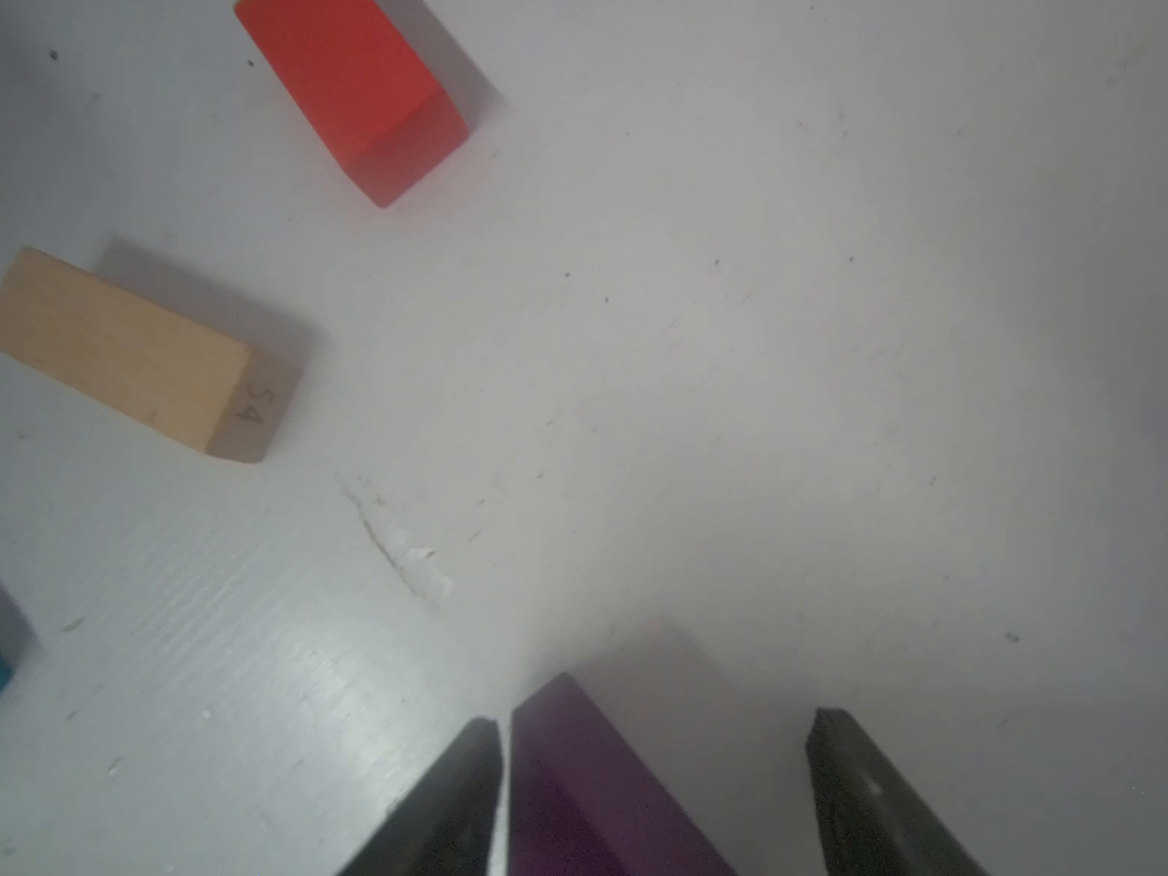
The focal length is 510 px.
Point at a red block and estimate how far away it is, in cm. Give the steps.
Position in the image: (365, 91)
Opposite edges: (302, 110), (400, 34)
Size in pixels = sqrt((400 - 302)^2 + (110 - 34)^2) = 124 px
Actual size ≈ 2.7 cm
Distance from the camera = focal length * actual size / size in pixels = 510 * 2.7 / 124 = 11.1 cm
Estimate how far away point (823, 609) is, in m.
0.100
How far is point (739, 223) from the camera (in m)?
0.115
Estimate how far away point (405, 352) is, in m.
0.118
